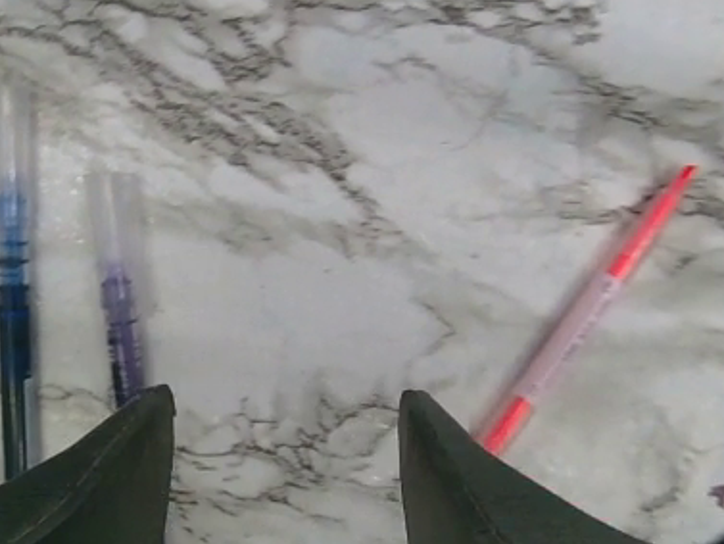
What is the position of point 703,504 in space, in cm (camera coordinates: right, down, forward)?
(12.1, 8.3, 26.9)

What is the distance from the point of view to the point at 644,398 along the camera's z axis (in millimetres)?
261

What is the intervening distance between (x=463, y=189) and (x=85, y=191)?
0.12m

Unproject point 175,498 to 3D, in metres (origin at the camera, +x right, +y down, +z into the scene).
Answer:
(-0.059, 0.072, 0.234)

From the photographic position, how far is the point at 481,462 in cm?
10.4

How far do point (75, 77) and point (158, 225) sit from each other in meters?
0.05

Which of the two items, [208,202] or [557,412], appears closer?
[208,202]

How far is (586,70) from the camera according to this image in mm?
246

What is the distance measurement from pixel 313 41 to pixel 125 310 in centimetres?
9.8

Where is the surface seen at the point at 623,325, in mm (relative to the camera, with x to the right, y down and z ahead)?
(87, 18, 256)

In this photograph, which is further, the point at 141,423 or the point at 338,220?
the point at 338,220

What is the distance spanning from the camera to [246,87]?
227 mm

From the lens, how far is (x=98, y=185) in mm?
221

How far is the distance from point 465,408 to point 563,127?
9.6 centimetres

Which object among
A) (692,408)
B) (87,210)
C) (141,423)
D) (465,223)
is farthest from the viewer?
(692,408)

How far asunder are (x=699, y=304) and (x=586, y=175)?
0.06 m

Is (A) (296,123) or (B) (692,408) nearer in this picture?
(A) (296,123)

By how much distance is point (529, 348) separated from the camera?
0.25 meters

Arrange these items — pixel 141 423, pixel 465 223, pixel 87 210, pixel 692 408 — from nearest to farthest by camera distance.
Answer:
pixel 141 423
pixel 87 210
pixel 465 223
pixel 692 408

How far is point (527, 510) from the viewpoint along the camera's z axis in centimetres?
8.7

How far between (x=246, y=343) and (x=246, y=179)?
0.165ft

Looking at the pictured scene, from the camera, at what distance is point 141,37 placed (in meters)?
0.22

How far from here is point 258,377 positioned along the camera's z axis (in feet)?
0.77
